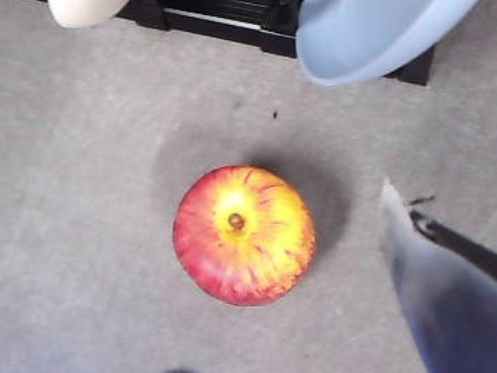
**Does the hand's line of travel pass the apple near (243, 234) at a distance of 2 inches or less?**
no

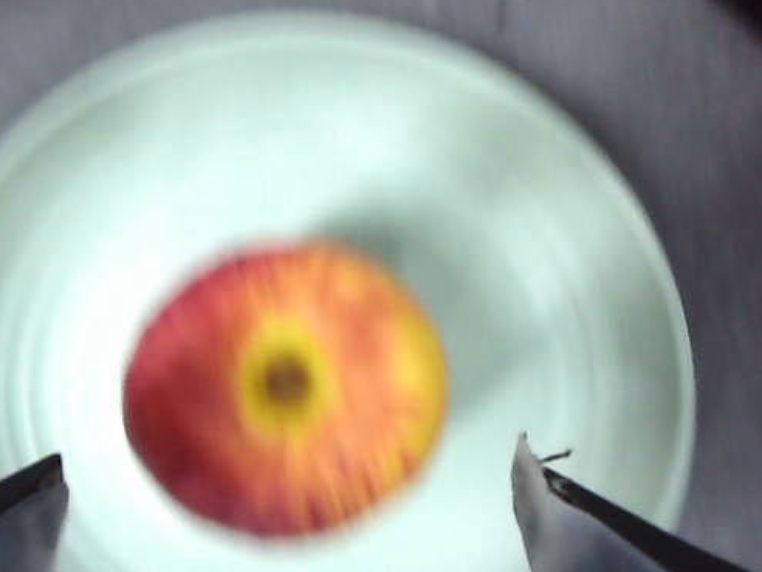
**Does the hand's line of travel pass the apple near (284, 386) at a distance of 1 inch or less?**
yes

